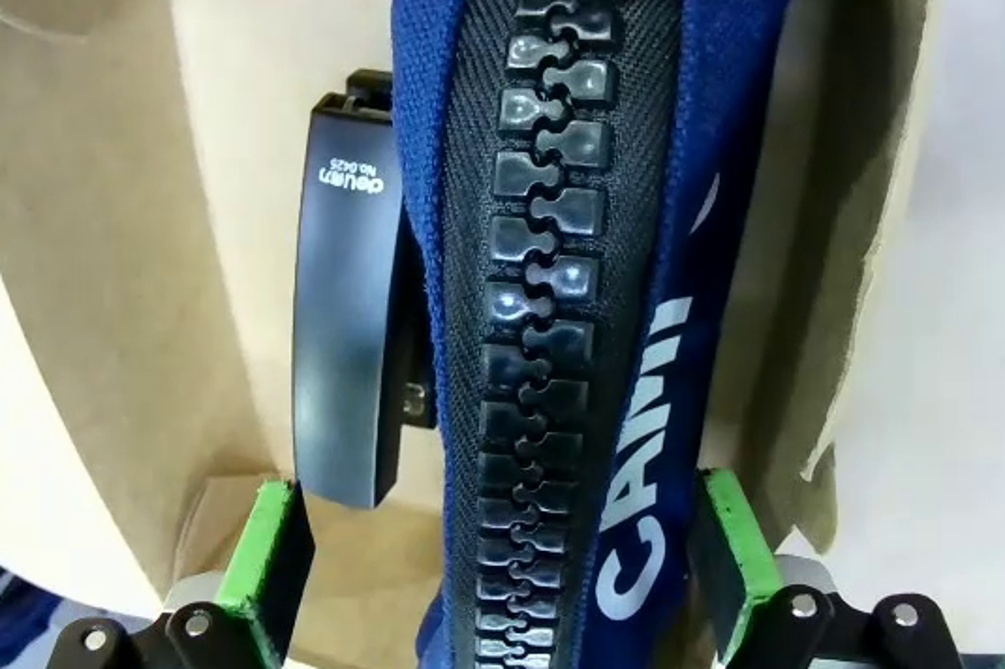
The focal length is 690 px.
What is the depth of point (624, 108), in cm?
7.5
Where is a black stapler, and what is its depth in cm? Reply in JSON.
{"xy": [344, 327], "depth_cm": 17.1}
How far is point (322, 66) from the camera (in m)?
0.176
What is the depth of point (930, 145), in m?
0.135
